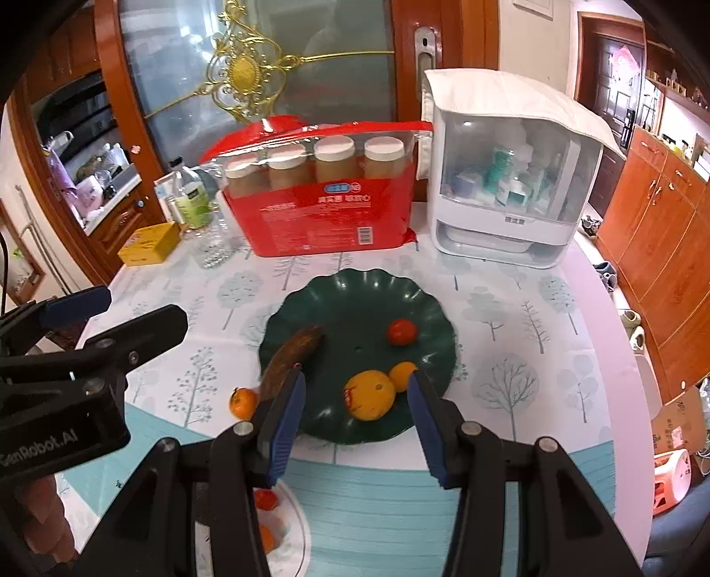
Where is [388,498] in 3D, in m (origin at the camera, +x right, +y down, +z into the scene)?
(0.034, 0.203, 0.232)

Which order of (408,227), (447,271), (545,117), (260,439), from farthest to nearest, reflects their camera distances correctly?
(408,227)
(447,271)
(545,117)
(260,439)

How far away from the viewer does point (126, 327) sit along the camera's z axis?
2.94 inches

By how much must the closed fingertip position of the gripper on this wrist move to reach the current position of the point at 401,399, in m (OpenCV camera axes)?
(0.050, 0.069, 0.159)

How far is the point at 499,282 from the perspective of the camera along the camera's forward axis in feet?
1.300

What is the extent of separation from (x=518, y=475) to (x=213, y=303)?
0.468 m

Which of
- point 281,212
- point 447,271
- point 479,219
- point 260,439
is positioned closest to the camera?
point 260,439

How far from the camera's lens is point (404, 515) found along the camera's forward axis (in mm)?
217

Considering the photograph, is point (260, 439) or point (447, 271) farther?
point (447, 271)

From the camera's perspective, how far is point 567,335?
1.050ft

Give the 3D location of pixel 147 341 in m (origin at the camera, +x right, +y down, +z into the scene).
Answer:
(-0.081, 0.014, 0.082)

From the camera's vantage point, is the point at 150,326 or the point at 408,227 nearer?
the point at 150,326

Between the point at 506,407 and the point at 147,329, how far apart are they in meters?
0.346

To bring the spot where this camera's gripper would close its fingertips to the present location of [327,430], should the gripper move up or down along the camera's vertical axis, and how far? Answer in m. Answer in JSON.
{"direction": "down", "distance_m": 0.098}

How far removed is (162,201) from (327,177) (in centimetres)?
52.1

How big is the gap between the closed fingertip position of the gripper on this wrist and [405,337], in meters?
0.202

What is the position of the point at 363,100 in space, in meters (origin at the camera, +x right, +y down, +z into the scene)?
(0.015, -0.403, 0.423)

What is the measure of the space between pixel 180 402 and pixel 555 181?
2.062ft

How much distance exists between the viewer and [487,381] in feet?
0.988

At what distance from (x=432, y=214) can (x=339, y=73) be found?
1.111ft

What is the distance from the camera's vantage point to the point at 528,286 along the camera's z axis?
0.384m

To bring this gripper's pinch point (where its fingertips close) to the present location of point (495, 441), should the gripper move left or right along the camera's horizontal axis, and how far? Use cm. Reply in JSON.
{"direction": "right", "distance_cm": 4.1}

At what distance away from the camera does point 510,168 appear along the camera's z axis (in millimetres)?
303

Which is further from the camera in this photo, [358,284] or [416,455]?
[358,284]

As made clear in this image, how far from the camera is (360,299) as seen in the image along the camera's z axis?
385 millimetres

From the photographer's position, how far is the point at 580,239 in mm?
459

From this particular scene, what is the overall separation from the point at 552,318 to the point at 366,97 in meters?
0.519
